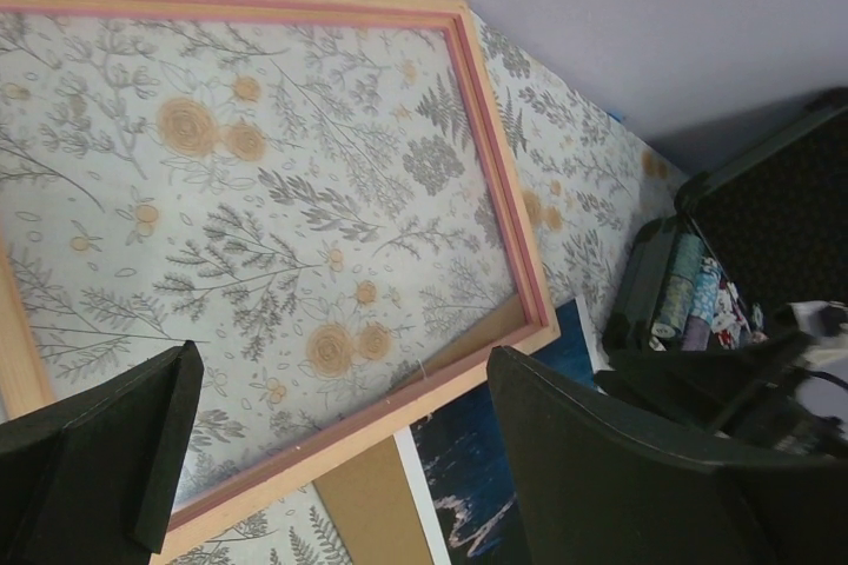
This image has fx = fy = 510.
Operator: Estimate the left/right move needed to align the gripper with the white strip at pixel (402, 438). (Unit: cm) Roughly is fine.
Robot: 4 centimeters right.
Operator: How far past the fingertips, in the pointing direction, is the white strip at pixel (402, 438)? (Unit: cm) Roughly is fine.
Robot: Approx. 8 centimeters.
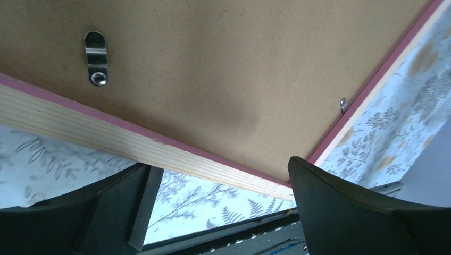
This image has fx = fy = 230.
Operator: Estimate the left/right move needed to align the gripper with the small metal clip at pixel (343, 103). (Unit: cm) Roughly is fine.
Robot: 12 centimeters right.
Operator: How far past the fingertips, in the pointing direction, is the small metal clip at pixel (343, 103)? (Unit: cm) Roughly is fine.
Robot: Approx. 8 centimeters.
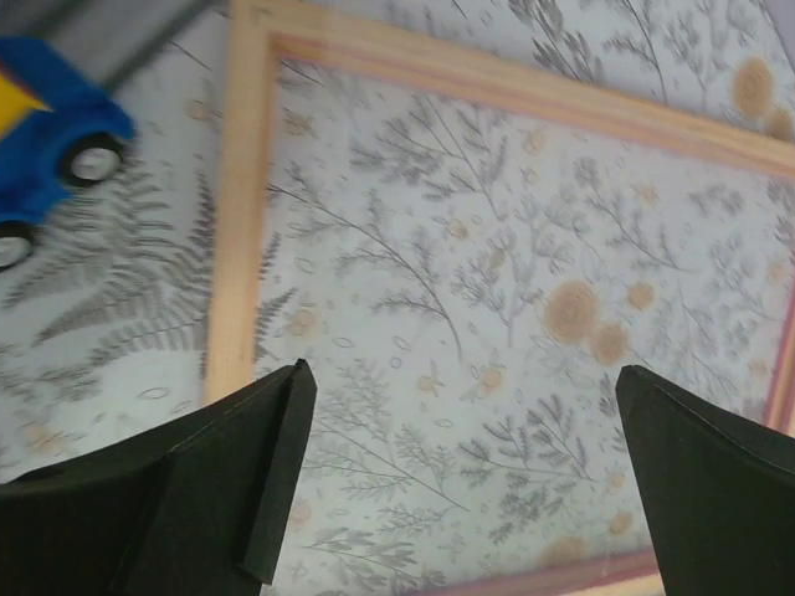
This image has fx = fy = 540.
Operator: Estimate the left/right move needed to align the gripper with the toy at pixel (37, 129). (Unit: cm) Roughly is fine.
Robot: 16 centimeters left.
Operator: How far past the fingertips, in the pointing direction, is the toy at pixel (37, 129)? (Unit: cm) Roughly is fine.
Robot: Approx. 9 centimeters.
